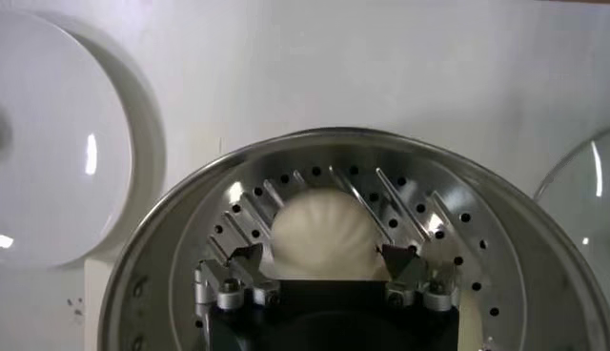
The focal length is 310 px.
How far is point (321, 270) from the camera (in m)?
0.21
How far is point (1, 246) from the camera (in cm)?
43.9
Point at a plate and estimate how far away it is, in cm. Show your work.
Pixel: (64, 127)
Edge pixels: (66, 32), (66, 261)
Apparent size = 261 - 32 = 229 px
True size ≈ 29.8 cm
Distance = focal length * true size / apparent size = 310 * 29.8 / 229 = 40.3 cm
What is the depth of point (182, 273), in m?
0.25
